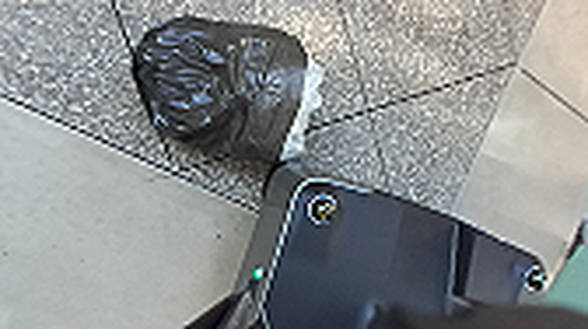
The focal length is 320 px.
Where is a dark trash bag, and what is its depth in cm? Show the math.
Pixel: (218, 71)
Edge pixels: (135, 69), (300, 102)
Span in pixels = sqrt((300 - 135)**2 + (102 - 69)**2) = 168 px
Actual span ~ 34.6 cm
Distance from the camera = focal length * actual span / span in pixels = 320 * 34.6 / 168 = 65.9 cm
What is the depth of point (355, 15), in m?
0.937
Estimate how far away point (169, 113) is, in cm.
66.8
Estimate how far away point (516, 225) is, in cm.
108.5
